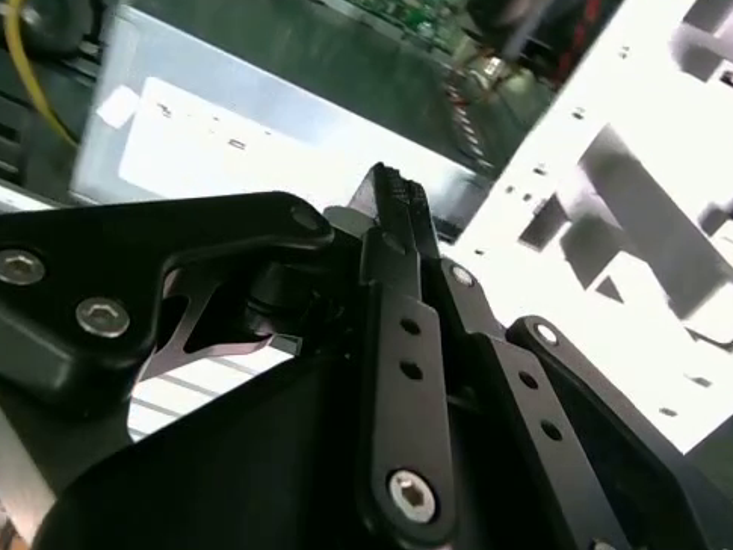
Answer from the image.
Q: Work out how far the grey fixture near (662, 231) is from the spot at pixel (14, 9). In metres, please. Answer in a sentence.
A: The segment joining the grey fixture near (662, 231) and the spot at pixel (14, 9) has a length of 0.336 m.
Q: Work out how far the spot at pixel (390, 118) is from the power supply near (256, 111). In metres, please. Answer in a sentence.
A: The segment joining the spot at pixel (390, 118) and the power supply near (256, 111) has a length of 0.050 m.
Q: Work out how far the spot at pixel (322, 396) is from the spot at pixel (470, 408). In metres, please. Answer in a sentence.
A: The segment joining the spot at pixel (322, 396) and the spot at pixel (470, 408) has a length of 0.025 m.
Q: Work out how far the spot at pixel (407, 325) is from the spot at pixel (114, 269). In metres, please. Answer in a sentence.
A: The segment joining the spot at pixel (407, 325) and the spot at pixel (114, 269) has a length of 0.045 m.
Q: Give me the depth of the power supply near (256, 111). In metres, please. Answer in a sentence.
A: The distance between the camera and the power supply near (256, 111) comes out to 0.207 m.
